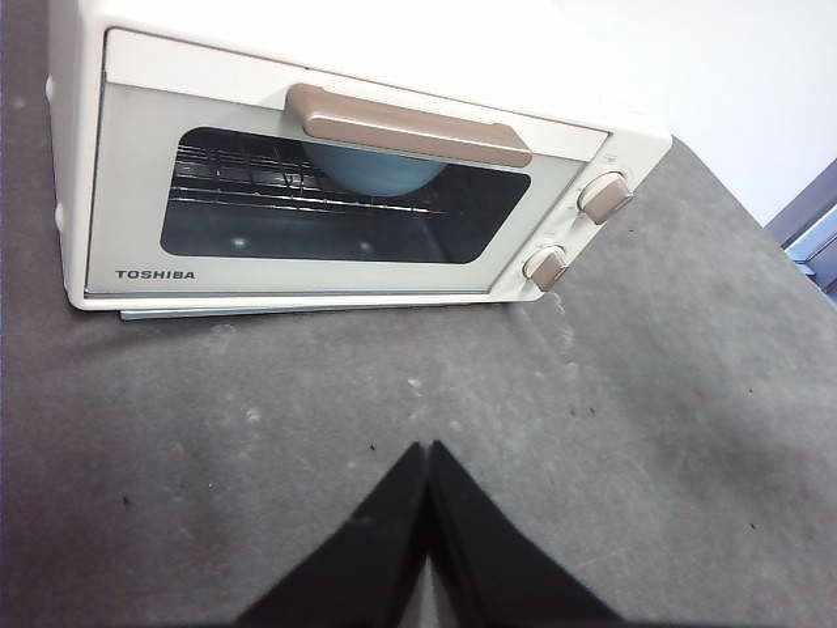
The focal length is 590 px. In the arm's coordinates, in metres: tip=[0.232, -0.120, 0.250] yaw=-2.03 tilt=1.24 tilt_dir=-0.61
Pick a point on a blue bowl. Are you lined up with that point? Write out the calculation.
Blue bowl: at (370, 173)
Where the gripper would land, going straight down: below the picture
Error right in the picture ≈ -0.008 m
Error up in the picture ≈ 0.240 m
Picture right, in the arm's axes = (cos(yaw), sin(yaw)) = (cos(-2.03), sin(-2.03)) = (-0.443, -0.896)
Picture up, in the arm's axes = (-sin(yaw), cos(yaw)) = (0.896, -0.443)
Move = error right × picture right + error up × picture up = -0.008 × (-0.443, -0.896) + 0.240 × (0.896, -0.443) = (0.219, -0.099) m
Goal = tip + move = (0.232, -0.120) + (0.219, -0.099) = (0.451, -0.219) m
Distance to move = √(0.219² + (-0.099)²) = 0.240 m
Lined up (within 0.02 m)? 0.240 ≥ 0.02, so no
